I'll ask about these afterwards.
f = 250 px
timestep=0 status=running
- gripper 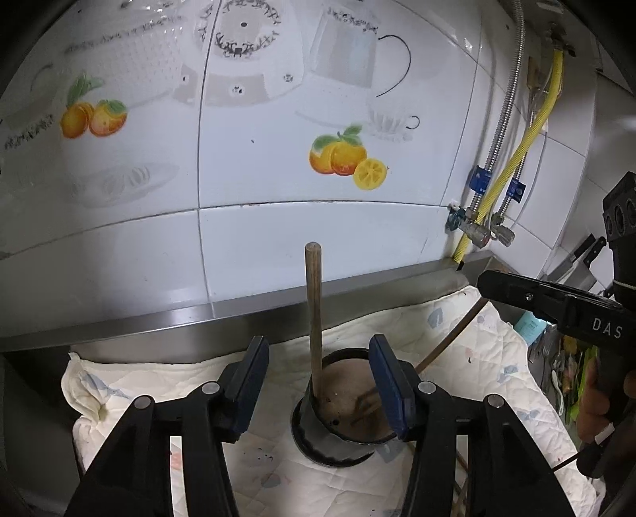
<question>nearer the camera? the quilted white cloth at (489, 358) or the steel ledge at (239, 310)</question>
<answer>steel ledge</answer>
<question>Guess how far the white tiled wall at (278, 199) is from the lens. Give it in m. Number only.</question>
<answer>0.22</answer>
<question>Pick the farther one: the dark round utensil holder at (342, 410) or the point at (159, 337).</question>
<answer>dark round utensil holder at (342, 410)</answer>
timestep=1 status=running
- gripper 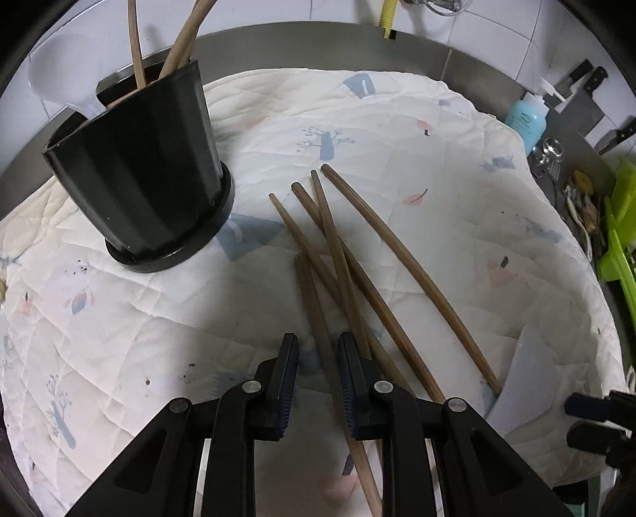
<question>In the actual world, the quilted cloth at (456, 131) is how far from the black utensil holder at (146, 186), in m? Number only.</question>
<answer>0.34</answer>
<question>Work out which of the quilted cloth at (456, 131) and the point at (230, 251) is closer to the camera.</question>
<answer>point at (230, 251)</answer>
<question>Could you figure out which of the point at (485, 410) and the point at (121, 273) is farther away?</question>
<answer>point at (121, 273)</answer>
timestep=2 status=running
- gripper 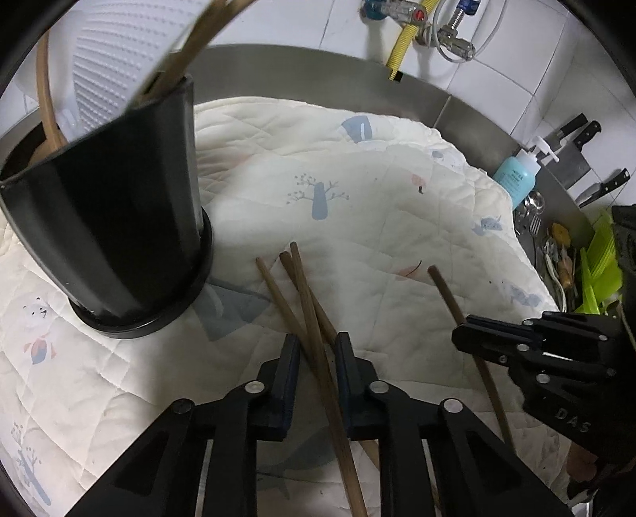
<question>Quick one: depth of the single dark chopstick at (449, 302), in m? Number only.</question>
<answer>0.17</answer>
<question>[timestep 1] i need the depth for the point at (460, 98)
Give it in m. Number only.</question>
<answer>0.28</answer>
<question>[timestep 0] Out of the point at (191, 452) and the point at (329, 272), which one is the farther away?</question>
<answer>point at (329, 272)</answer>
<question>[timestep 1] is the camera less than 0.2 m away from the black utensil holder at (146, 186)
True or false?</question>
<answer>True</answer>
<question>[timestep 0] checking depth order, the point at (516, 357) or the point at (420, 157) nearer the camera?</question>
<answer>point at (420, 157)</answer>
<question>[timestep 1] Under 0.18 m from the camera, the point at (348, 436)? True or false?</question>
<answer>True</answer>
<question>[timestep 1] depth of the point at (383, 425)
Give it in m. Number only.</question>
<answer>0.07</answer>
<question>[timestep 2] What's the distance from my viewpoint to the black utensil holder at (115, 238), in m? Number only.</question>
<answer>0.06</answer>
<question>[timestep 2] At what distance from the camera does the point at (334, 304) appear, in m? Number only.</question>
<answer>0.15</answer>
